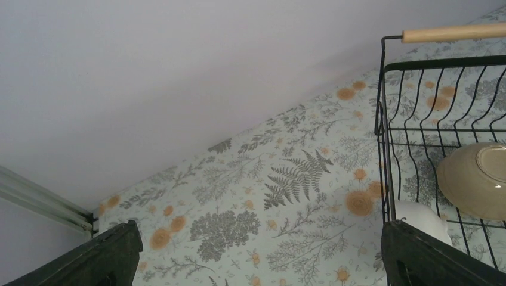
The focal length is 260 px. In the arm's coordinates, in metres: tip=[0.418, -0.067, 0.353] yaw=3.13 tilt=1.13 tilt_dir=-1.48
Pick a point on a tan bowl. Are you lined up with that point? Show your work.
Tan bowl: pixel (471, 170)
Spot straight below the gripper: below the picture
Error right in the picture ≈ 0.243 m
Error up in the picture ≈ 0.160 m
Picture right, in the arm's axes = (cos(yaw), sin(yaw)) = (cos(3.13), sin(3.13)) = (-1.000, 0.012)
Picture up, in the arm's axes = (-sin(yaw), cos(yaw)) = (-0.012, -1.000)
Move = error right × picture right + error up × picture up = 0.243 × (-1.000, 0.012) + 0.160 × (-0.012, -1.000) = (-0.245, -0.157) m
Goal = tip + move = (0.418, -0.067) + (-0.245, -0.157) = (0.173, -0.224) m
Distance to move = √((-0.245)² + (-0.157)²) = 0.291 m
Lined up (within 0.02 m)? 0.291 ≥ 0.02, so no
